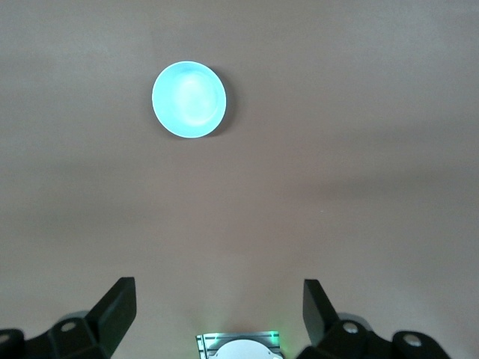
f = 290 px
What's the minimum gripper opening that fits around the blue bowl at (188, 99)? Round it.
12 centimetres
